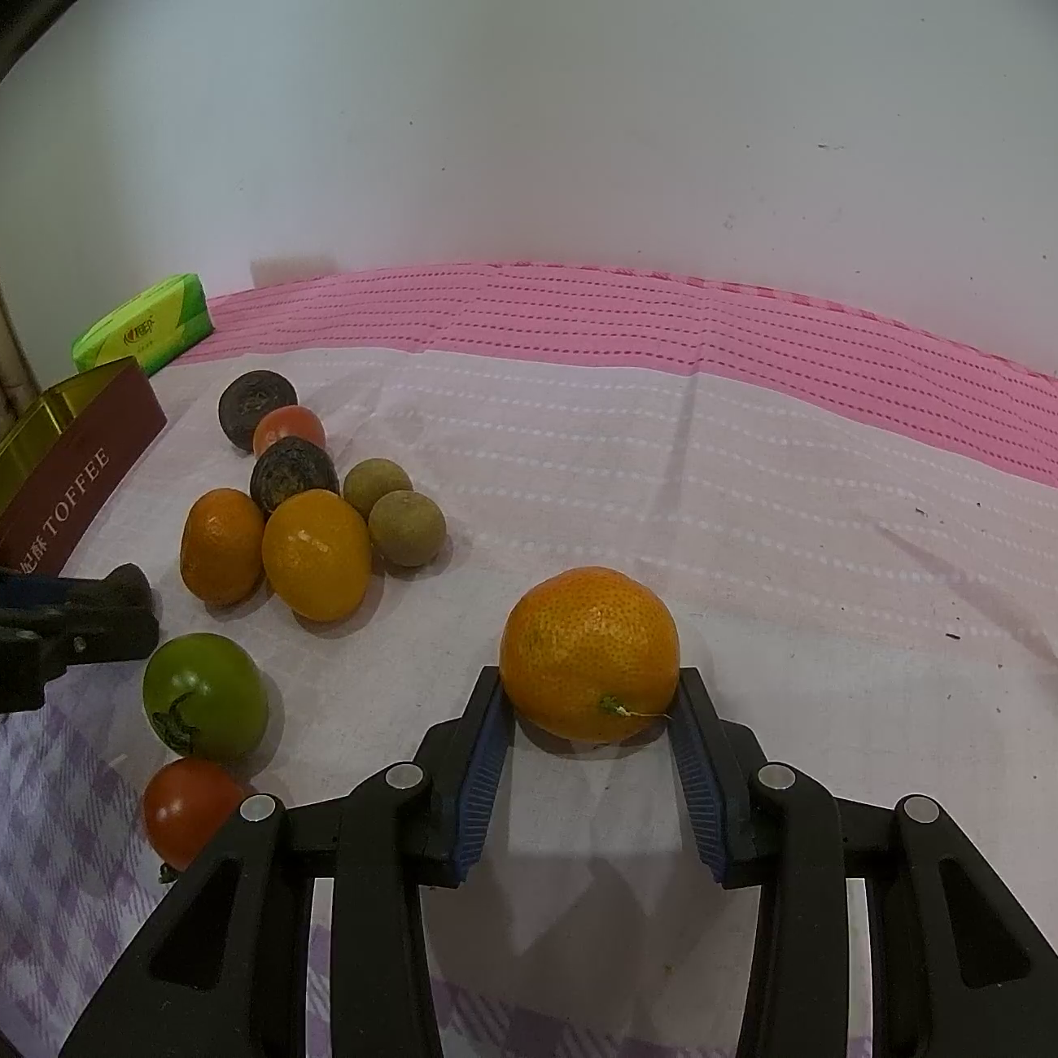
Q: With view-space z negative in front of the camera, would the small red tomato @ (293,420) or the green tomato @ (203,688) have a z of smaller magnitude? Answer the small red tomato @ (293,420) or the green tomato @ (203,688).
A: the green tomato
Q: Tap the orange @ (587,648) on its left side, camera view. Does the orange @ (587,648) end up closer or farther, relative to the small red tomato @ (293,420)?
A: farther
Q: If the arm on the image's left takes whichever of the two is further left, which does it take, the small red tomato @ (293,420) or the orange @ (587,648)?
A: the small red tomato
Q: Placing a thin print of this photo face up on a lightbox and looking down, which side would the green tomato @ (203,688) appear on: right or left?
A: left
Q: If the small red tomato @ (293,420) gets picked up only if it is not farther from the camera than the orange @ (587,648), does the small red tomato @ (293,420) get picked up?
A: no
